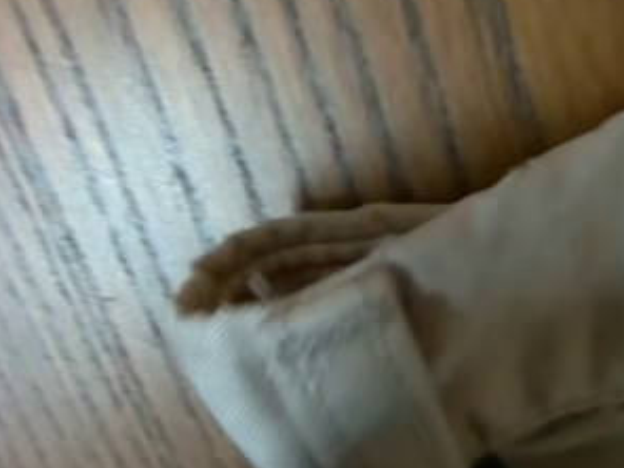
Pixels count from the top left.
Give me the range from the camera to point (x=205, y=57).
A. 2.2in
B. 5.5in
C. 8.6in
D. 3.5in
D. 3.5in
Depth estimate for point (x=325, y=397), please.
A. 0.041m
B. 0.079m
B. 0.079m
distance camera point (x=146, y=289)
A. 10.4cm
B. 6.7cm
A. 10.4cm
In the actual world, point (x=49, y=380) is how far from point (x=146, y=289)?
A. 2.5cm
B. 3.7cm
A. 2.5cm
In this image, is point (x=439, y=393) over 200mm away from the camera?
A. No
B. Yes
A. No
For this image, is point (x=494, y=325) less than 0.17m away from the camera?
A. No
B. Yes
B. Yes
